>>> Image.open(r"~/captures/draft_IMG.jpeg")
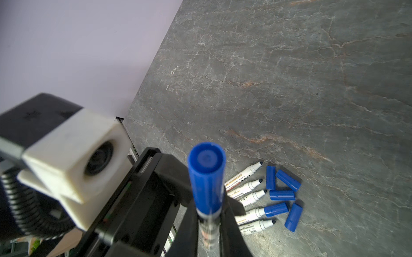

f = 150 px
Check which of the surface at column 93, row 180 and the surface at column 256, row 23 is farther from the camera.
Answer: the surface at column 256, row 23
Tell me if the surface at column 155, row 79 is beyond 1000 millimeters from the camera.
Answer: no
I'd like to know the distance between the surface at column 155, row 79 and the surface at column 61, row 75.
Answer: approx. 283 millimeters
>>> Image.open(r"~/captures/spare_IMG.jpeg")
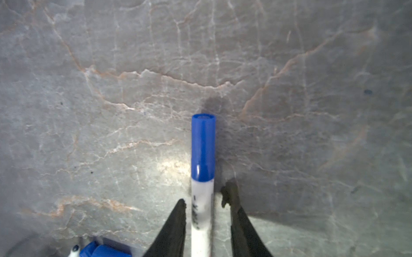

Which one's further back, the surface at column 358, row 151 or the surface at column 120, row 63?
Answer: the surface at column 120, row 63
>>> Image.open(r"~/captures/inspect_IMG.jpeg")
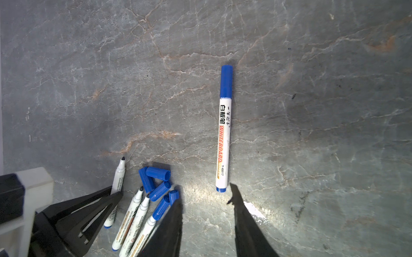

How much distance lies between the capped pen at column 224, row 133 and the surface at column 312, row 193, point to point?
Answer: approx. 105 millimeters
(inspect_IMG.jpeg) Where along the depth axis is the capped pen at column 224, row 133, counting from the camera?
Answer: approx. 166 millimeters
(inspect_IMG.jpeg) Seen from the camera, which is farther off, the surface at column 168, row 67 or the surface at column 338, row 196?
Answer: the surface at column 168, row 67
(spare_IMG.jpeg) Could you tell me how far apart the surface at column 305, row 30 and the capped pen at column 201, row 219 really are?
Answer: approx. 106 millimeters
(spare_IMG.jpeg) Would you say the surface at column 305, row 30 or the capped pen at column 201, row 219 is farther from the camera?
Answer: the capped pen at column 201, row 219
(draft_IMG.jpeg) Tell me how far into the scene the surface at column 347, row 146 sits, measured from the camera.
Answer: approx. 199 millimeters
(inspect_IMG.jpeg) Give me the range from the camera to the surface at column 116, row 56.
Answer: approx. 242 millimeters
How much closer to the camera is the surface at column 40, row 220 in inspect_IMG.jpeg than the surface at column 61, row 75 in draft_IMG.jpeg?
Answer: 286 millimeters
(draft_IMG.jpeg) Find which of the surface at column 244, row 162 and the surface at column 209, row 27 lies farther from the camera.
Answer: the surface at column 209, row 27
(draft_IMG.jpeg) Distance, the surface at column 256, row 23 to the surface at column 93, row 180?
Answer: approx. 384 millimeters
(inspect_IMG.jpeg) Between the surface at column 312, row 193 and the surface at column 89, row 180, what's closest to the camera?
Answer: the surface at column 312, row 193
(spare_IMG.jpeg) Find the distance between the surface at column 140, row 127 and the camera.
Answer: approx. 100 millimeters
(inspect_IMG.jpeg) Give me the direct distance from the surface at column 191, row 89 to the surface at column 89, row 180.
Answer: approx. 266 millimeters
